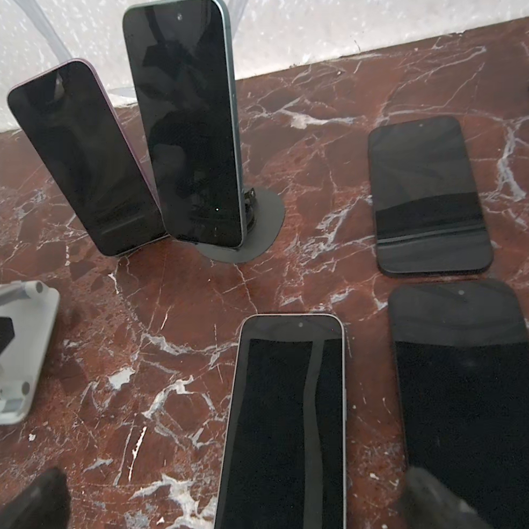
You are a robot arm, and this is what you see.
Input: From the wrist camera's view, which side of the purple-edged phone at pixel column 85, row 159 faces toward the gripper: left or right?
Output: Right
Input: If someone who confuses left with right were asked to point at the object on the left here, which would they point at, the white-edged phone at pixel column 285, row 443 or the teal-edged phone at pixel column 185, row 120?
Output: The white-edged phone
Input: Scanning sideways across the image, starting from which edge, left or right, would the folding white phone stand at pixel column 20, row 354 turn up sooner?
Output: Left
Input: From the wrist camera's view, if the gripper slides right, is it moving away from or toward the purple-edged phone at pixel column 85, row 159?
Output: Away from
Input: Sweeping your gaze from the left side of the picture, which of the white-edged phone at pixel column 285, row 443 or the teal-edged phone at pixel column 185, row 120 would you notice later?
Output: The white-edged phone
